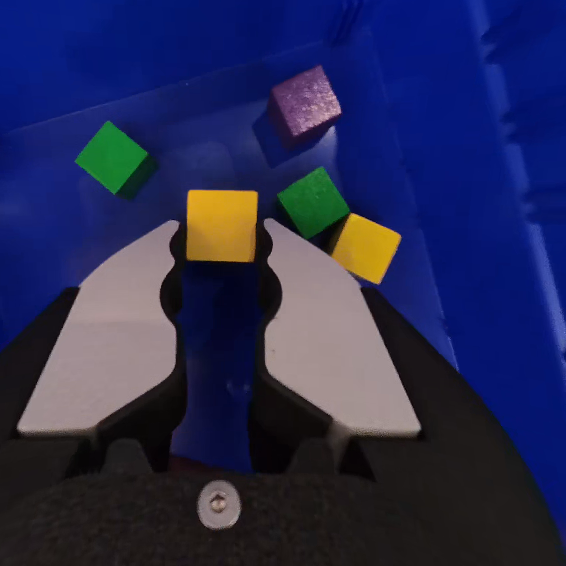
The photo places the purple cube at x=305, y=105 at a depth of 5.1 inches.
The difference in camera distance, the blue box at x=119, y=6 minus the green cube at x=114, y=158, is -1.2 inches.
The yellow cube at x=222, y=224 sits 5.0 inches from the camera.
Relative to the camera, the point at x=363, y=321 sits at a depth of 3.5 inches.
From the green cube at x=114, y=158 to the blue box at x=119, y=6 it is 1.9 inches.
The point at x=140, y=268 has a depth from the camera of 3.7 inches.
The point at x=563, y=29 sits 3.5 inches from the camera.
